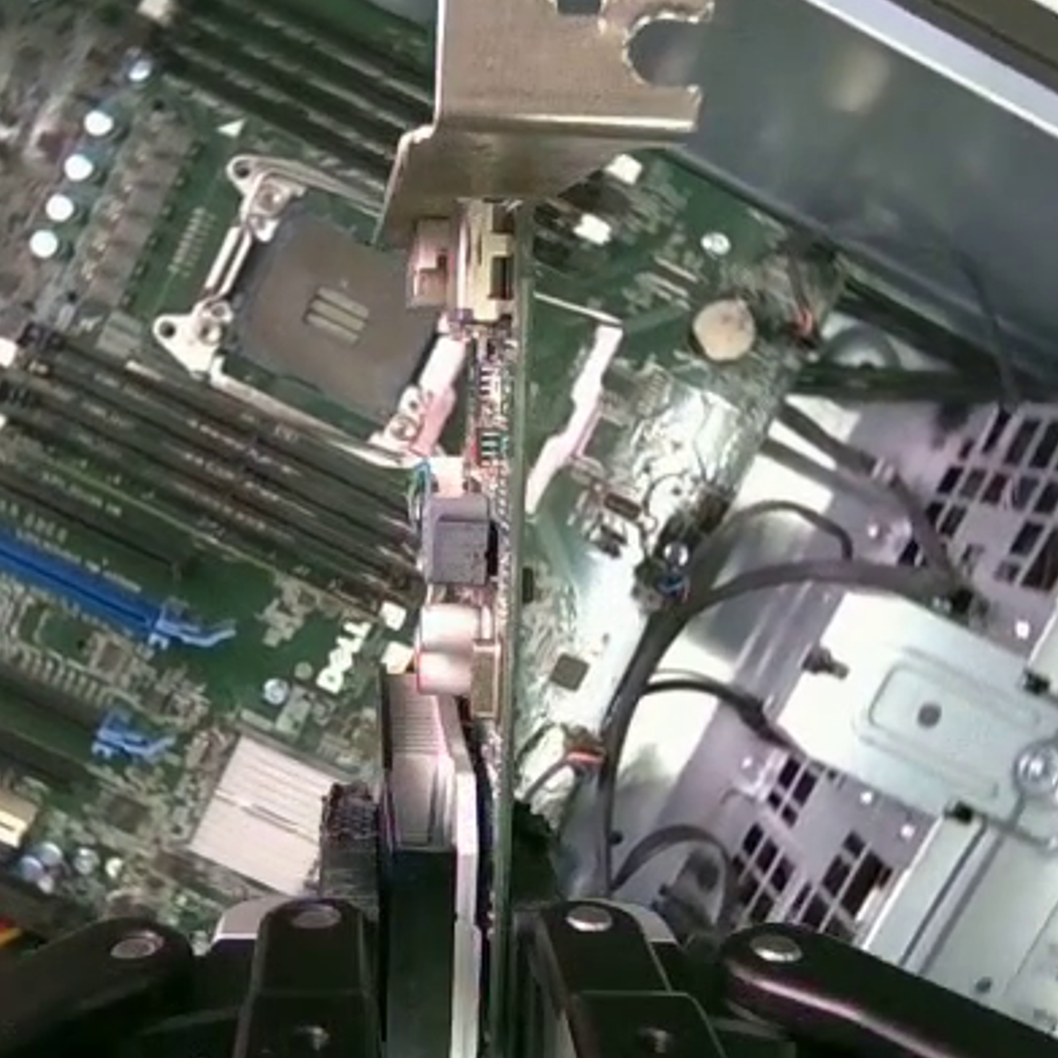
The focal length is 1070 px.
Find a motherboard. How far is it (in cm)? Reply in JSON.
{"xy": [74, 602], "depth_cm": 35.1}
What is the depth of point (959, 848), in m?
0.28
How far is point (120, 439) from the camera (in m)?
0.34
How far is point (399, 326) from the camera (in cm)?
34.1
